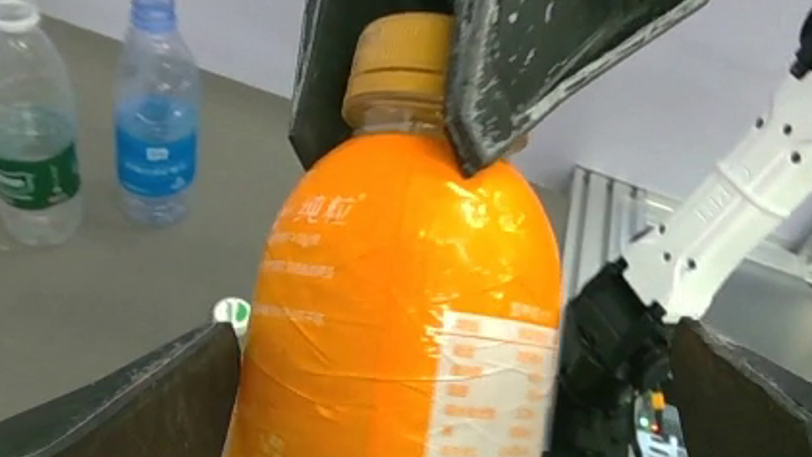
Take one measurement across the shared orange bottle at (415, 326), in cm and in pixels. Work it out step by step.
Physical size ≈ 5.8 cm
Edge pixels: (253, 300), (556, 349)
Apparent size = √((556 − 253)² + (349 − 300)²) = 307 px
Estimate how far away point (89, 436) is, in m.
0.092
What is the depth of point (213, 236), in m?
0.697
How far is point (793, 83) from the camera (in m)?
0.486
